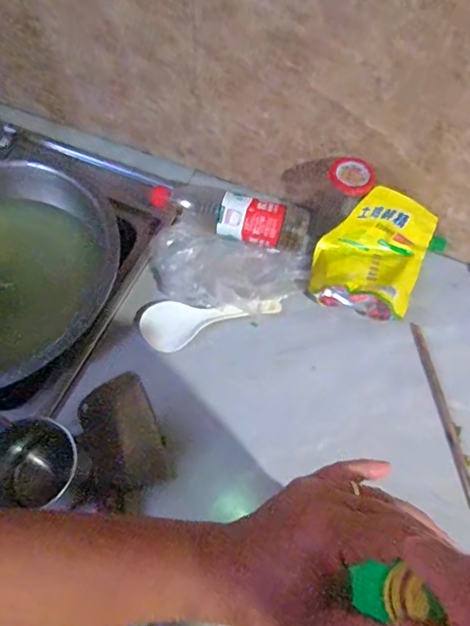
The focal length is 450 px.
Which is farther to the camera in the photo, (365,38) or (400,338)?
(400,338)

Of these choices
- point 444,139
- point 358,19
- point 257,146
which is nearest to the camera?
point 358,19

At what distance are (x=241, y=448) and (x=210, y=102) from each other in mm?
471

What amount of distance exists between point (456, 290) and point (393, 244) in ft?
0.368

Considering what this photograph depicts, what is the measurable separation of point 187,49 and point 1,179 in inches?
13.90

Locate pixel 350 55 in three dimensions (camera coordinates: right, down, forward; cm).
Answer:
(12.8, -28.6, 50.2)

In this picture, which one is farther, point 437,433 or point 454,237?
point 454,237

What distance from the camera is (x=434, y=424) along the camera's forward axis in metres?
0.554

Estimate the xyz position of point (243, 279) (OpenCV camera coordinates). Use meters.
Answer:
(0.011, -0.045, 0.613)

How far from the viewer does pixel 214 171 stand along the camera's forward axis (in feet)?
2.401

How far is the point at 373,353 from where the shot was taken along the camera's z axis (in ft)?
1.967

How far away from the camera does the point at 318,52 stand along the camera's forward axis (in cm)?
51.5

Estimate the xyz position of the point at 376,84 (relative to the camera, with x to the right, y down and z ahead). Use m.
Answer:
(0.163, -0.262, 0.520)

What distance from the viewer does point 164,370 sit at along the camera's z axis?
59.1cm

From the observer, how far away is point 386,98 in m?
0.529

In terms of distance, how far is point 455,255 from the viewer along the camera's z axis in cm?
68.2

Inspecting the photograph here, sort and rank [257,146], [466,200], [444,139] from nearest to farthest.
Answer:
[444,139], [466,200], [257,146]

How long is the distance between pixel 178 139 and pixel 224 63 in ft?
0.545

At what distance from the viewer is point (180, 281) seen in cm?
60.5

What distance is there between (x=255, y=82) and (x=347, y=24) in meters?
0.143

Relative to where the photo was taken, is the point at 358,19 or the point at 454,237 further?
the point at 454,237

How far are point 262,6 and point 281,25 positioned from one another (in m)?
0.029

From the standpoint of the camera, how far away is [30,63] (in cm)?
73.0
